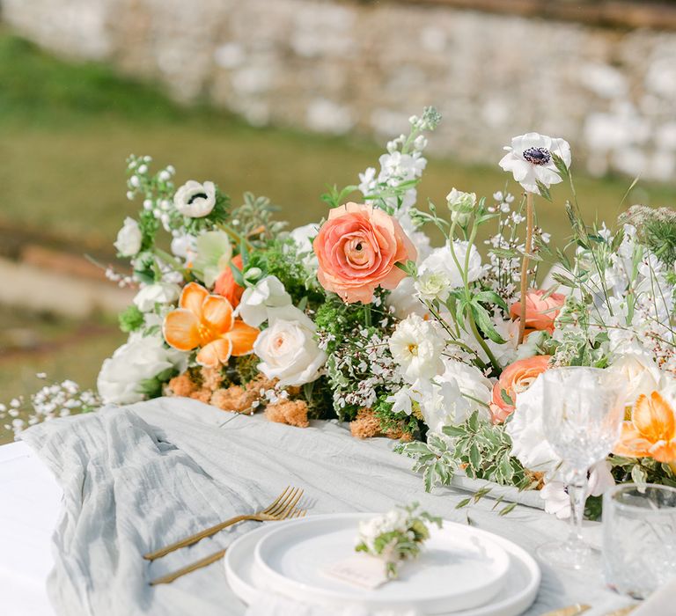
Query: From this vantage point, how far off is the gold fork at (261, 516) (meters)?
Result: 1.42
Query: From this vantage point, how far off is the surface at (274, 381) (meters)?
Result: 1.81
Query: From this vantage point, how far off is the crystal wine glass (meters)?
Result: 1.31
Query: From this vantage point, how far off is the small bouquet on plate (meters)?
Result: 1.25
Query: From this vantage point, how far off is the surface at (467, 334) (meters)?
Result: 1.62
